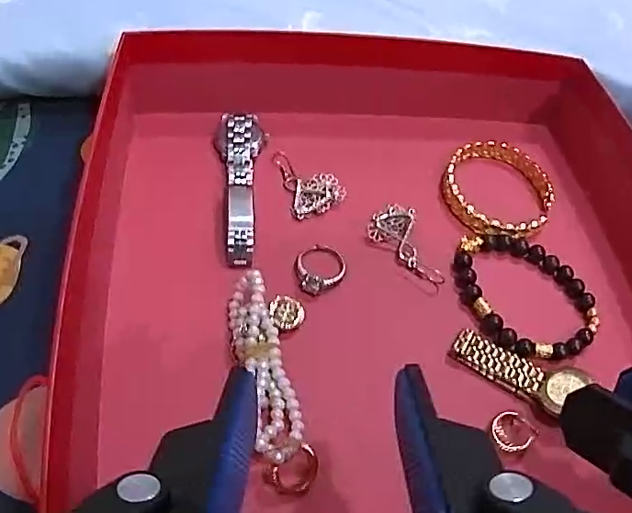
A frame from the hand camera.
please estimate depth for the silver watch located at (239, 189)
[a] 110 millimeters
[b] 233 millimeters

b

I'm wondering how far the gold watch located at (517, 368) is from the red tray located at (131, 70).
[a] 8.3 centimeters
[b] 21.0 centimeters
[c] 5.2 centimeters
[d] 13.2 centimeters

b

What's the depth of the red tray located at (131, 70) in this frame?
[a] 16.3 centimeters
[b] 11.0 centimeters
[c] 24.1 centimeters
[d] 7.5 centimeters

c

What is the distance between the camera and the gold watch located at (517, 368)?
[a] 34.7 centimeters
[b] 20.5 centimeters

b

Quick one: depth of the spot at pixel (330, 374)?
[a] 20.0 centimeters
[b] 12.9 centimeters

a

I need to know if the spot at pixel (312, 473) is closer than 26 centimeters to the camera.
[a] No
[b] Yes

b

